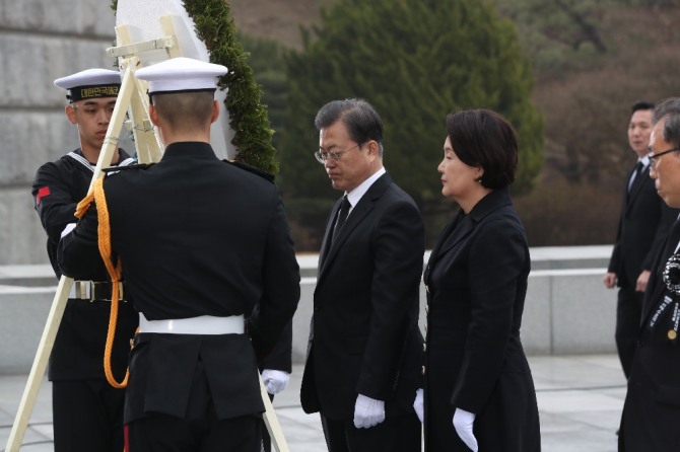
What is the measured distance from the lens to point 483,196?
8.87m

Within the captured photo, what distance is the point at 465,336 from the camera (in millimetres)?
8703

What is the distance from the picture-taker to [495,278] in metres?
8.45

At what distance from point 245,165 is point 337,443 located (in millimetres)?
2428

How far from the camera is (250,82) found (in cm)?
884

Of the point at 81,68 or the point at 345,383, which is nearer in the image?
the point at 345,383

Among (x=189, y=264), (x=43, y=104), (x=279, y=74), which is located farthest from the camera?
(x=279, y=74)

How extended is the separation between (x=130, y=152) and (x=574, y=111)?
4124 centimetres

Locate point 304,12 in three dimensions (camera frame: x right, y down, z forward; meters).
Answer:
(-0.96, -5.83, 69.19)

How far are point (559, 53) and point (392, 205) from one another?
48398mm

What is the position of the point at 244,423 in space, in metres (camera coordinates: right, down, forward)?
(-0.28, 0.57, 7.32)

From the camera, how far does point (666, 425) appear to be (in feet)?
26.1

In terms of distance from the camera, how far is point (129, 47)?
8.89 meters

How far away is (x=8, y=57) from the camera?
24.2m

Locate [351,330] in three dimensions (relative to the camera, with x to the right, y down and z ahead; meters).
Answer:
(0.04, 0.39, 9.41)

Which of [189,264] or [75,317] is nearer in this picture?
[189,264]

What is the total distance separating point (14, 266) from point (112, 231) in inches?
591

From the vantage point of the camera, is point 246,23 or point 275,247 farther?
point 246,23

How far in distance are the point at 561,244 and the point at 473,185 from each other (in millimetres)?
39016

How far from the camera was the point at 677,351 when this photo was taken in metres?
7.97

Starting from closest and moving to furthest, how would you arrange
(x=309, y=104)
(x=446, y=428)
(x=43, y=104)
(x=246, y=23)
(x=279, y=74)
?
(x=446, y=428) < (x=43, y=104) < (x=309, y=104) < (x=279, y=74) < (x=246, y=23)

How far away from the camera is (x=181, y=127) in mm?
7352

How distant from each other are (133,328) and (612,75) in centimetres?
4367
